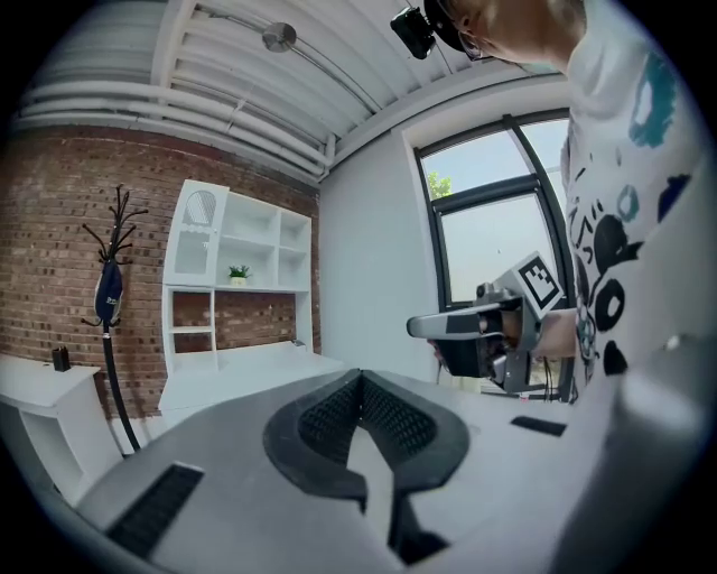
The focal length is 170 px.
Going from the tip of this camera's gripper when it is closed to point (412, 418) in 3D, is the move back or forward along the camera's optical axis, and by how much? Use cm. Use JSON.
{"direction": "back", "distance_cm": 5.1}

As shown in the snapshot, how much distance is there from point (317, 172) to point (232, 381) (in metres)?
1.934

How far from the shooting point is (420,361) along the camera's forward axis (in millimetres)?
1045

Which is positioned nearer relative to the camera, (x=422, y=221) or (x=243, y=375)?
(x=243, y=375)

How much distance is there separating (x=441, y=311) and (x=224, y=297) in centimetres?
165.7

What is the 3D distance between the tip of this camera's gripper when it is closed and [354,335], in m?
1.409

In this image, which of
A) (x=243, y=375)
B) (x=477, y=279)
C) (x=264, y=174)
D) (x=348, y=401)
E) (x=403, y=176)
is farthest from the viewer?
(x=264, y=174)

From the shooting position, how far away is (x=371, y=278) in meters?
1.382

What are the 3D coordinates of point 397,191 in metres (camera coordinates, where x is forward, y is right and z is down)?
(1.266, 0.319, -0.774)

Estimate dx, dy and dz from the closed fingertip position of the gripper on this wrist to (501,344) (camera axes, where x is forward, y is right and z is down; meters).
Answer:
(0.043, 0.154, 0.014)

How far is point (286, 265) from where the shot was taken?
57.39 inches

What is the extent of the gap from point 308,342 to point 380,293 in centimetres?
72.1

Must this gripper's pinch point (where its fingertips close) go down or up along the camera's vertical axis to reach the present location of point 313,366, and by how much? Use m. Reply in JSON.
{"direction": "down", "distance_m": 0.465}

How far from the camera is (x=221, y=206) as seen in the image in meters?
0.859

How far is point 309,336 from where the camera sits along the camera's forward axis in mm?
1338

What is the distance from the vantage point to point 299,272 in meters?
1.436

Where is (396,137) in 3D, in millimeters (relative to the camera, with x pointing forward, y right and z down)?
(1243, 347, -1362)

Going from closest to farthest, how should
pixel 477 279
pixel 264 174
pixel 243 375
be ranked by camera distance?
pixel 243 375 < pixel 477 279 < pixel 264 174

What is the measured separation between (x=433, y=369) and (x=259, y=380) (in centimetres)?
107.2

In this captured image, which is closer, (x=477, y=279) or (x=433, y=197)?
(x=477, y=279)

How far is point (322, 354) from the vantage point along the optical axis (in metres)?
1.712

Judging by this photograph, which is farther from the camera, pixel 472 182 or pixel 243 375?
pixel 472 182

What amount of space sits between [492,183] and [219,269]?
215.0 centimetres

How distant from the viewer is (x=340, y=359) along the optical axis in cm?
155.2

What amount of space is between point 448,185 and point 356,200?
85.1cm

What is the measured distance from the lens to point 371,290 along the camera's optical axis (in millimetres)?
1376

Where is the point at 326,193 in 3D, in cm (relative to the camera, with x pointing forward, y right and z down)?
(185.5, -37.7, -109.8)
